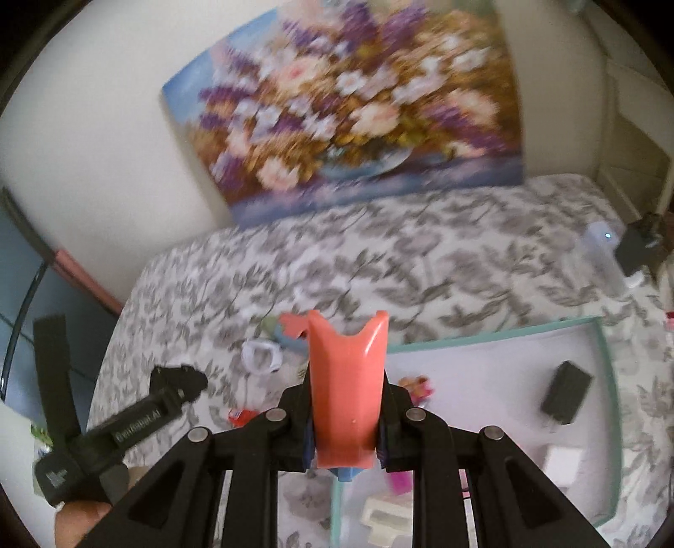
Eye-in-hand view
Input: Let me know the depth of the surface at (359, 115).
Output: 0.328 m.
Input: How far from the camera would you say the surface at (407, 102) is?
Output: 0.297 m.
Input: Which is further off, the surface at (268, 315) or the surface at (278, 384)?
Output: The surface at (268, 315).
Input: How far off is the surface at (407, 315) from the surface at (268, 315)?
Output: 0.203 m.
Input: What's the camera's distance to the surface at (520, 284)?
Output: 0.264 m.
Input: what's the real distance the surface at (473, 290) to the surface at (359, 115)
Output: 0.306 m.
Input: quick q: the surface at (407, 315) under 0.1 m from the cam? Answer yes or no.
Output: No.
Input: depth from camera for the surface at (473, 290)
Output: 0.285 m.
